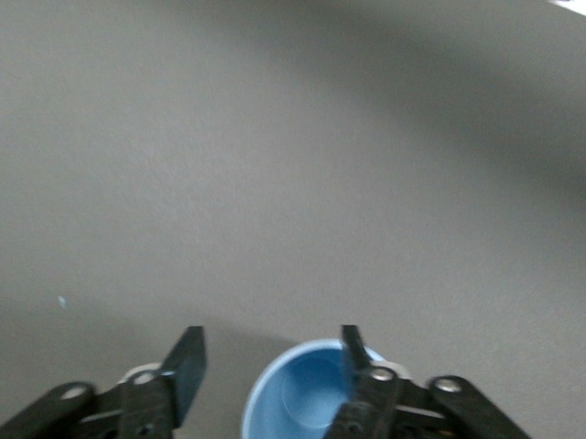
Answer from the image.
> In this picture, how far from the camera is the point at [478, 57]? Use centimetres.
Somewhere near 34.3 centimetres.
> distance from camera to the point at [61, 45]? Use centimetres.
Looks like 33.5 centimetres.
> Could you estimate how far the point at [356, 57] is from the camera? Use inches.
The depth is 13.3 inches.
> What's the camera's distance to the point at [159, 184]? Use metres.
I'd estimate 0.297 metres.
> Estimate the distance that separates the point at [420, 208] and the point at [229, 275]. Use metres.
Around 0.166 metres, point to point.
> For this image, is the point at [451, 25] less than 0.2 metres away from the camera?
no
